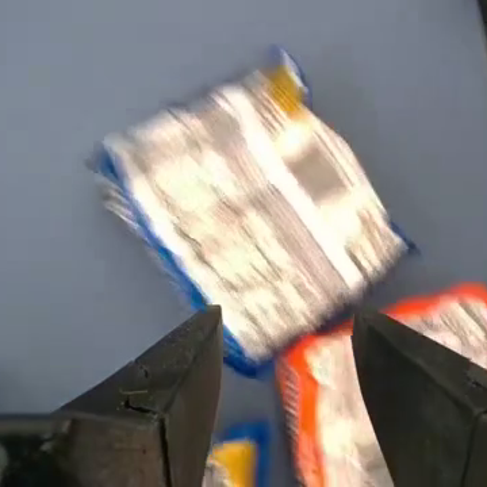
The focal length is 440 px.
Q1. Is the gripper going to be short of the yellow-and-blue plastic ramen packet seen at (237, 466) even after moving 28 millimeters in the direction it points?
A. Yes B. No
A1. A. Yes

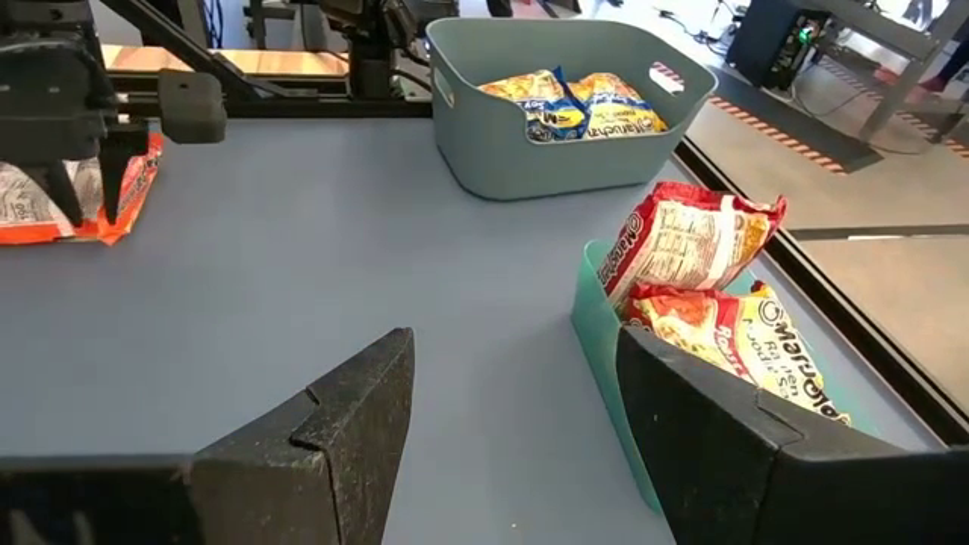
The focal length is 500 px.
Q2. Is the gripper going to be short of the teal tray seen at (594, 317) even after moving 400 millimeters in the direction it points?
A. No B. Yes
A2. A. No

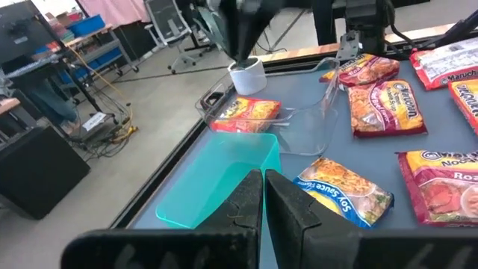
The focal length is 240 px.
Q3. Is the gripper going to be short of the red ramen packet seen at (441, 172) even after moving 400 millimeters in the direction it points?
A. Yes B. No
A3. B. No

